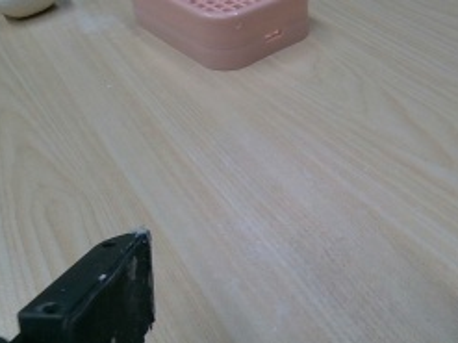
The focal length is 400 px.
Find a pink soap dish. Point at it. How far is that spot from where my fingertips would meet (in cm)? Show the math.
Where the fingertips would meet: at (300, 245), depth ≈ 11.2 cm
Pink soap dish: at (227, 32), depth ≈ 24.1 cm
Ahead = object depth − fingertip depth = 24.1 − 11.2 = 12.9 cm
Right of the fingertips ≈ -3.3 cm
Down from the fingertips ≈ -12.0 cm
Total distance = √(ahead² + right² + down²) = √(12.9² + (-3.3)² + (-12.0)²) = 17.9 cm
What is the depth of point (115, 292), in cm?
7.6
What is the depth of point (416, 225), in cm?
17.2
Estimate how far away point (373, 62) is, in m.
0.256
